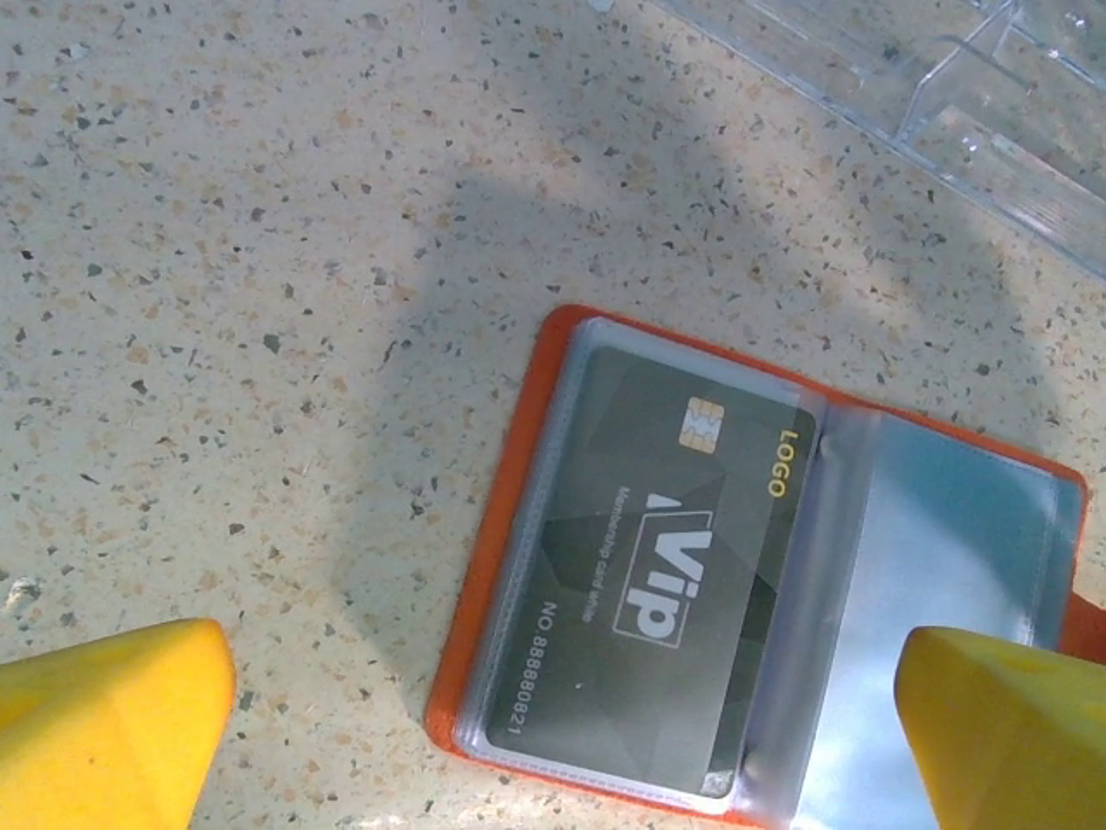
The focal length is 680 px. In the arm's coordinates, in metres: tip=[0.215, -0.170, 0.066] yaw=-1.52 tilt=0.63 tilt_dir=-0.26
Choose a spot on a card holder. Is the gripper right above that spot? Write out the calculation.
Card holder: at (500, 573)
Where the gripper would land: (513, 607)
Gap right in the image: about -0.003 m
Gap up in the image: about 0.007 m
Image right, in the arm's axes = (cos(yaw), sin(yaw)) = (cos(-1.52), sin(-1.52)) = (0.051, -0.999)
Image up, in the arm's axes = (-sin(yaw), cos(yaw)) = (0.999, 0.051)
Move = gap right * image right + gap up * image up = -0.003 * (0.051, -0.999) + 0.007 * (0.999, 0.051) = (0.007, 0.003) m
New position = tip + move = (0.215, -0.170) + (0.007, 0.003) = (0.222, -0.167) m
Length of the move = sqrt(0.007^2 + 0.003^2) = 0.008 m
Lined up (within 0.02 m)? 0.008 < 0.02, so yes
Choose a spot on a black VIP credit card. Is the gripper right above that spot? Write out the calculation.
Black VIP credit card: at (667, 578)
Where the gripper would land: (513, 607)
Gap right in the image: about 0.032 m
Gap up in the image: about 0.005 m
Image right, in the arm's axes = (cos(yaw), sin(yaw)) = (cos(-1.52), sin(-1.52)) = (0.051, -0.999)
Image up, in the arm's axes = (-sin(yaw), cos(yaw)) = (0.999, 0.051)
Move = gap right * image right + gap up * image up = 0.032 * (0.051, -0.999) + 0.005 * (0.999, 0.051) = (0.007, -0.032) m
New position = tip + move = (0.215, -0.170) + (0.007, -0.032) = (0.222, -0.202) m
Length of the move = sqrt(0.007^2 + (-0.032)^2) = 0.033 m
Lined up (within 0.02 m)? 0.033 >= 0.02, so no
